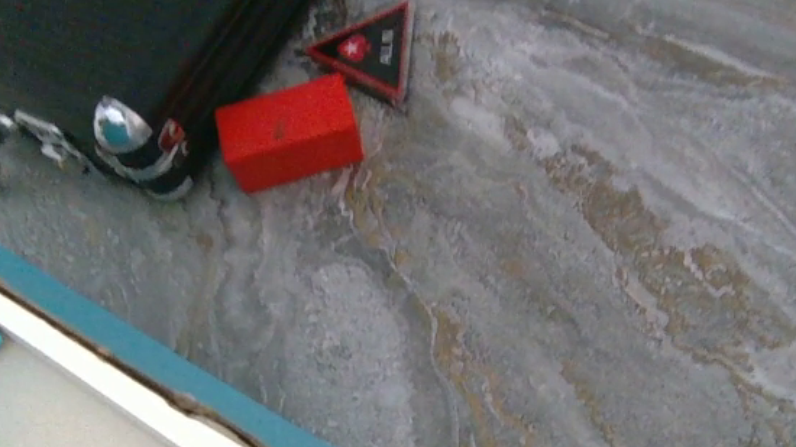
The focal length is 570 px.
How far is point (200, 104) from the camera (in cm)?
24.7
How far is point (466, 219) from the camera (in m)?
0.254
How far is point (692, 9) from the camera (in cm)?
27.7
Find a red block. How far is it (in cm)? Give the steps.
Position in the image: (287, 136)
Endpoints: (222, 154), (354, 115)
Size in the image = sqrt((354 - 222)^2 + (154 - 115)^2) = 138 px
Physical size ≈ 6.0 cm
Distance = focal length * physical size / size in the image = 570 * 6.0 / 138 = 24.8 cm
